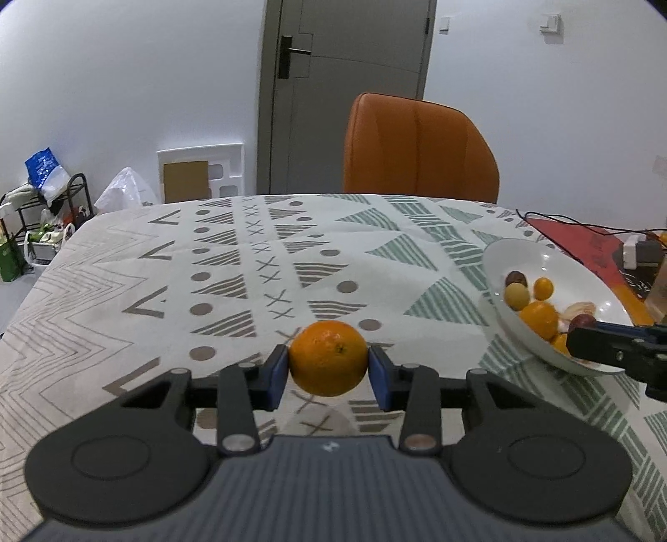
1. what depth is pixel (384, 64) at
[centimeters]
131.9
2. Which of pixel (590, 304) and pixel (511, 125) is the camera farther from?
pixel (511, 125)
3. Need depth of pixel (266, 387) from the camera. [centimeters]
9.9
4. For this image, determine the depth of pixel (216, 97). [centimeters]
124.3
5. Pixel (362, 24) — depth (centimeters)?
116.2
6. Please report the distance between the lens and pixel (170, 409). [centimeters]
6.9
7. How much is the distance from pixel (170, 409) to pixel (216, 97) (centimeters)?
157.1
